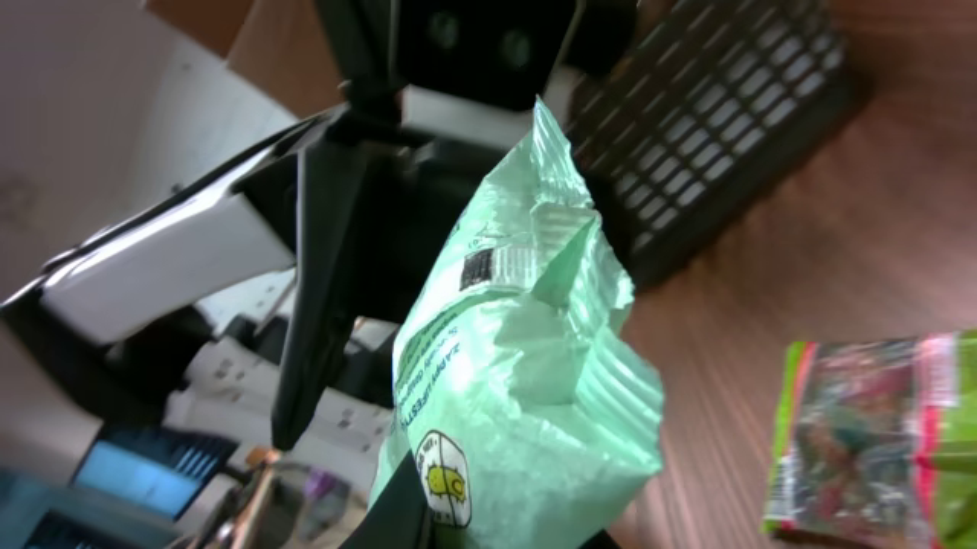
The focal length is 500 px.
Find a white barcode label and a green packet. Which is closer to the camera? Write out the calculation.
White barcode label: pixel (779, 511), depth ≈ 30.7 cm
Green packet: pixel (527, 395), depth ≈ 6.4 cm
Compare the depths: 6.4 < 30.7
Closer to the camera: green packet
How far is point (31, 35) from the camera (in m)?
2.198
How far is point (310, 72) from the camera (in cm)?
86.4
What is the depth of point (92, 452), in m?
1.492
